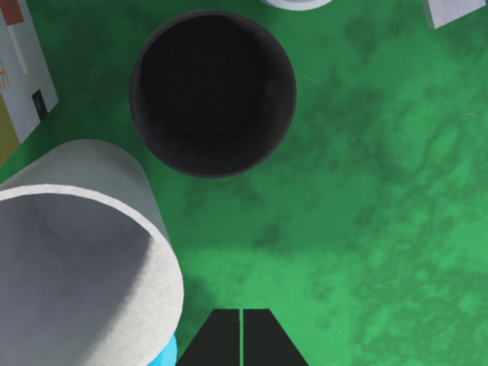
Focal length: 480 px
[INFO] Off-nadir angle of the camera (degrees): 24
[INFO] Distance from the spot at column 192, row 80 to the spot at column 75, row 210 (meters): 0.096
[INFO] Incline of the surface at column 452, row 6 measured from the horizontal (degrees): 0
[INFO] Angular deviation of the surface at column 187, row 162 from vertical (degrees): 1
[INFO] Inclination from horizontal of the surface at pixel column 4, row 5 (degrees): 90
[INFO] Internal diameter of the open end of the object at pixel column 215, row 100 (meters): 0.066
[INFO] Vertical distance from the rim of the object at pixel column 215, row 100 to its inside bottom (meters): 0.057
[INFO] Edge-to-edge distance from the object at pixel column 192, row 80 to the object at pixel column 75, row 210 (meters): 0.015
